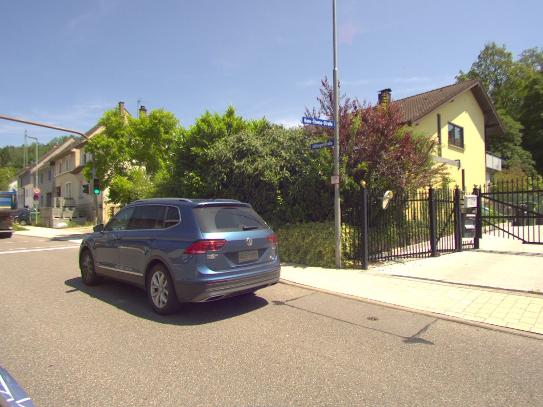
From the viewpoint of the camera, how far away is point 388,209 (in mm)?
8526

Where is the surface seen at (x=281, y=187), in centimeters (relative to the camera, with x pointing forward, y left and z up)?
(939, -28, 45)

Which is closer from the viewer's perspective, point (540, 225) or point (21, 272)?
point (21, 272)

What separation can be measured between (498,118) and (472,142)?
13.4 ft

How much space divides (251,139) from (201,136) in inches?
84.0

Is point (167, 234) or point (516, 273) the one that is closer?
point (167, 234)

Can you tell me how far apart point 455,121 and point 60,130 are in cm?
2344

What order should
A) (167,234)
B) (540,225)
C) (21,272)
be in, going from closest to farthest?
(167,234) → (21,272) → (540,225)

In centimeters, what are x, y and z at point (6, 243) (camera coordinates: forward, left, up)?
(1619, 1290, -190)

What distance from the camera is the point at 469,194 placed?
30.5ft

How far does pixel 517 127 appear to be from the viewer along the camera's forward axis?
117 ft

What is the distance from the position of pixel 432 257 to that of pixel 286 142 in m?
4.81

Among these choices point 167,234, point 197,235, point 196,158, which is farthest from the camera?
point 196,158

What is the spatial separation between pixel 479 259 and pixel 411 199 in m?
2.01

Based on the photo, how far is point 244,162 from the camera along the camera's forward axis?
9833mm

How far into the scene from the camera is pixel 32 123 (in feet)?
51.1

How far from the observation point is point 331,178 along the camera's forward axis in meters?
8.00

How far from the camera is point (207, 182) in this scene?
35.2ft

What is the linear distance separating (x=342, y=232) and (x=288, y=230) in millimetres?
3765

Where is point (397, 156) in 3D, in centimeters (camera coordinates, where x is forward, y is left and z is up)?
(947, -349, 126)

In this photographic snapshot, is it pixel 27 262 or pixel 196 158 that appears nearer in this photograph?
pixel 27 262

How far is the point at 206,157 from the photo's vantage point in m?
11.1

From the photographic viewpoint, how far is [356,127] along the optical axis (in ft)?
26.6
